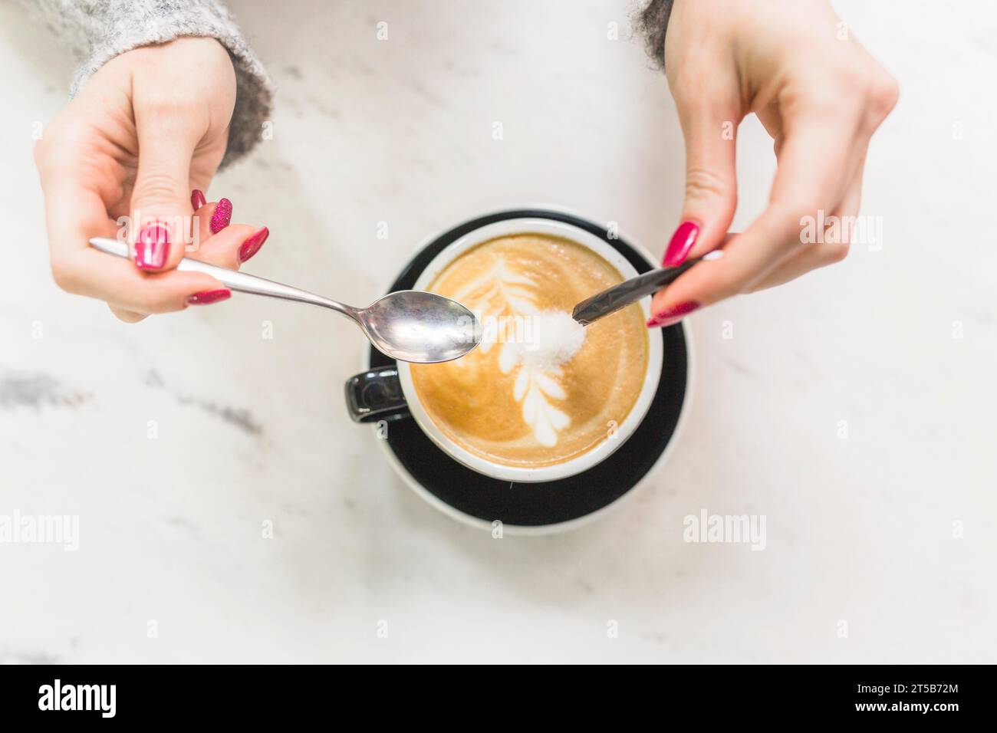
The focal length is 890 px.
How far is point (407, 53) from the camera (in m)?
0.403
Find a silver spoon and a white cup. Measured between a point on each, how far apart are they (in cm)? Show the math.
Silver spoon: at (380, 320), depth ≈ 32.9 cm
White cup: at (605, 443), depth ≈ 32.7 cm
Gap in the image plane ≈ 9.5 cm
Depth gap = 32.9 - 32.7 = 0.2 cm
Straight-line distance = sqrt(gap in the image plane^2 + depth gap^2) = sqrt(9.5^2 + 0.2^2) = 9.5 cm
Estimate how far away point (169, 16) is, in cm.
32.6
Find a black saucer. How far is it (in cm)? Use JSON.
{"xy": [558, 491], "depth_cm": 36.1}
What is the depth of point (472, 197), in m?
0.398
